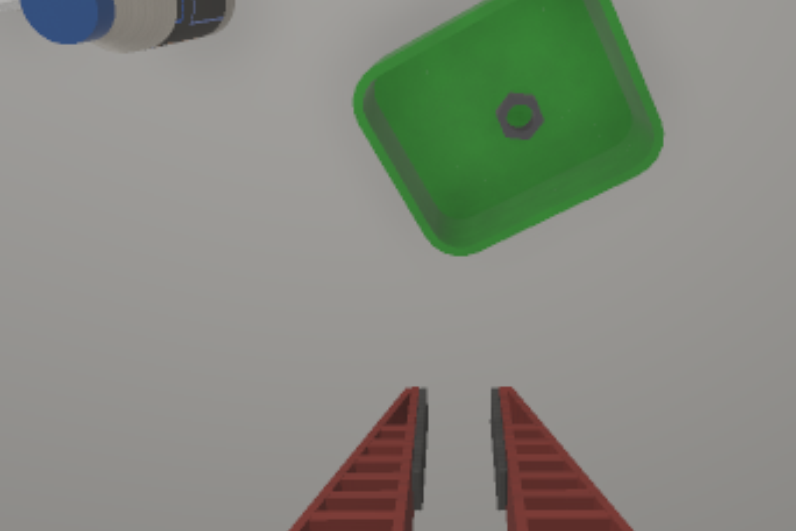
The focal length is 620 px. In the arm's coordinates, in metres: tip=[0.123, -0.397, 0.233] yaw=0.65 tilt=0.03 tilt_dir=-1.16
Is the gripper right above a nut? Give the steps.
Nut: at (529, 126)
Where the gripper would land: (459, 135)
Offset right in the image ≈ 0.043 m
Offset up in the image ≈ 0.007 m
Image right, in the arm's axes = (cos(yaw), sin(yaw)) = (cos(0.65), sin(0.65)) = (0.796, 0.605)
Image up, in the arm's axes = (-sin(yaw), cos(yaw)) = (-0.605, 0.796)
Move = offset right · image right + offset up · image up = 0.043 · (0.796, 0.605) + 0.007 · (-0.605, 0.796) = (0.030, 0.032) m
Target = tip + move = (0.123, -0.397) + (0.030, 0.032) = (0.153, -0.365) m
Distance to move = √(0.030² + 0.032²) = 0.044 m
Lined up (within 0.02 m)? 0.044 ≥ 0.02, so no
